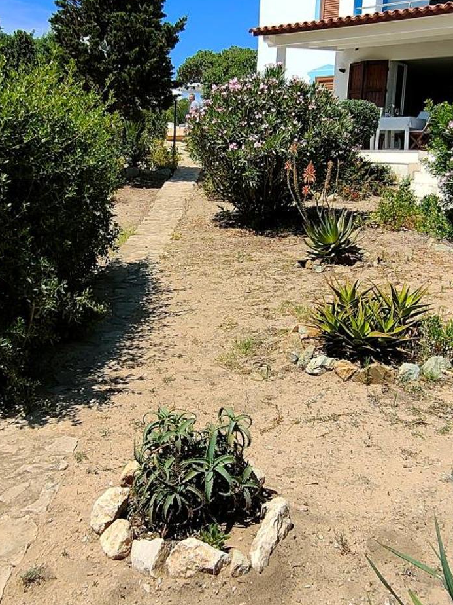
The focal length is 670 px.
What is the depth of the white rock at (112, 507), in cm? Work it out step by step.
Edge pixels: (90, 526), (129, 488)
Physical size: about 30.3 cm
Size in the image = sqrt((129 - 90)^2 + (526 - 488)^2) = 54 px
Depth = focal length * physical size / size in the image = 670 * 30.3 / 54 = 375.9 cm
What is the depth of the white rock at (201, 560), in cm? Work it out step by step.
Edge pixels: (165, 563), (229, 555)
Physical size: about 31.8 cm
Size in the image = sqrt((229 - 165)^2 + (563 - 555)^2) = 64 px
Depth = focal length * physical size / size in the image = 670 * 31.8 / 64 = 332.9 cm
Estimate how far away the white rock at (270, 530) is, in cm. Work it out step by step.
Edge pixels: (284, 498), (257, 572)
Physical size: about 40.6 cm
Size in the image = sqrt((284 - 257)^2 + (572 - 498)^2) = 79 px
Depth = focal length * physical size / size in the image = 670 * 40.6 / 79 = 344.3 cm
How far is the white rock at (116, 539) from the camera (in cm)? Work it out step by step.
Edge pixels: (118, 518), (118, 560)
Physical size: about 21.9 cm
Size in the image = 560 - 518 = 42 px
Depth = focal length * physical size / size in the image = 670 * 21.9 / 42 = 349.4 cm
